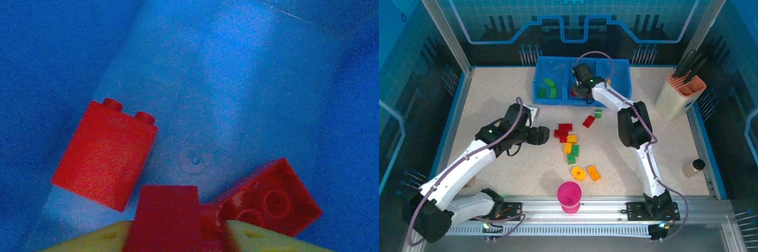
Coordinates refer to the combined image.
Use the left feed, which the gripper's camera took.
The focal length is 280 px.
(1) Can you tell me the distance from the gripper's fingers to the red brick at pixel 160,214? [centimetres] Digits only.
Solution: 1.8
